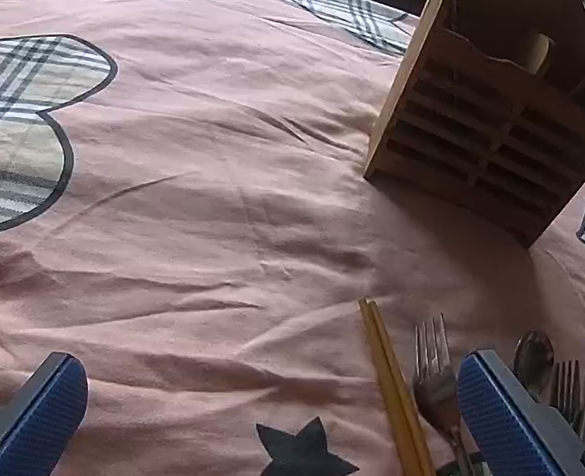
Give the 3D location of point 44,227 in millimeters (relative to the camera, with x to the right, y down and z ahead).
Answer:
(-121, -4, 222)

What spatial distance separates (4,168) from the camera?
236mm

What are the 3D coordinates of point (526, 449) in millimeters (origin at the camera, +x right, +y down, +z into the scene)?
(45, 41, 82)

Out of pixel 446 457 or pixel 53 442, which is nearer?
pixel 53 442

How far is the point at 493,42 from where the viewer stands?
29.9cm

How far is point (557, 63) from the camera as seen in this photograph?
297 mm

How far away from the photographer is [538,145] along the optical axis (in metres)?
0.289

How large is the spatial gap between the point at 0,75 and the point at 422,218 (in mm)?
304

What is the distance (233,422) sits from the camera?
19.1cm

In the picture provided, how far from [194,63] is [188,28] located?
0.063 metres

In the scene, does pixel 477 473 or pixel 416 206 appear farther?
pixel 416 206

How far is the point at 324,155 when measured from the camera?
335 millimetres

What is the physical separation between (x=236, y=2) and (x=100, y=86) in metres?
0.223

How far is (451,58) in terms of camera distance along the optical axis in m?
0.264

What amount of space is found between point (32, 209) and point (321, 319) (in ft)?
0.510

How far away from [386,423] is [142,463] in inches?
4.29

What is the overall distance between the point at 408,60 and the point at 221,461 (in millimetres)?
258

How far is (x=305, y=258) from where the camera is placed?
0.265 meters

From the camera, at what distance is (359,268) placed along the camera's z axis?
0.894 feet

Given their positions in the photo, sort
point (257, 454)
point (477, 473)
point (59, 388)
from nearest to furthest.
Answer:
point (59, 388), point (257, 454), point (477, 473)

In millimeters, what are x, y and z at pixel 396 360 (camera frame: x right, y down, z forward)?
(51, 60, 235)

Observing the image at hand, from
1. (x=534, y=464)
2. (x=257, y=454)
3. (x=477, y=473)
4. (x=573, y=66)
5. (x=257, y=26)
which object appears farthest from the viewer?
(x=257, y=26)

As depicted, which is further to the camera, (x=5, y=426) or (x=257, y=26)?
(x=257, y=26)
